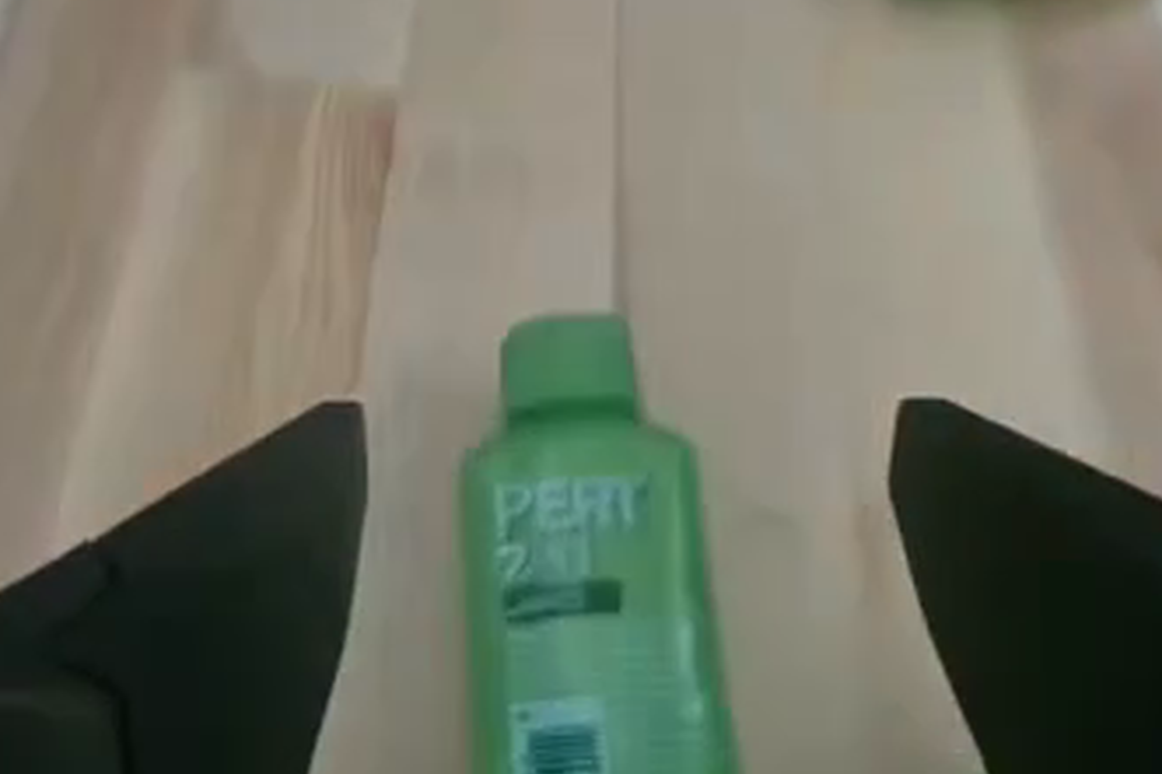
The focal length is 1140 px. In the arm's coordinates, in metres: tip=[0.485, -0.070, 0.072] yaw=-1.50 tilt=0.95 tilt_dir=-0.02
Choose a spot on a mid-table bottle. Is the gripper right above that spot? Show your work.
Mid-table bottle: at (589, 628)
Spot straight below the gripper: (567, 620)
Offset right in the image ≈ 0.003 m
Offset up in the image ≈ -0.001 m
Image right, in the arm's axes = (cos(yaw), sin(yaw)) = (cos(-1.50), sin(-1.50)) = (0.071, -0.997)
Image up, in the arm's axes = (-sin(yaw), cos(yaw)) = (0.997, 0.071)
Move = offset right × image right + offset up × image up = 0.003 × (0.071, -0.997) + (-0.001) × (0.997, 0.071) = (-0.001, -0.003) m
Goal = tip + move = (0.485, -0.070) + (-0.001, -0.003) = (0.484, -0.073) m
Length of the move = √((-0.001)² + (-0.003)²) = 0.003 m
Lined up (within 0.02 m)? 0.003 < 0.02, so yes
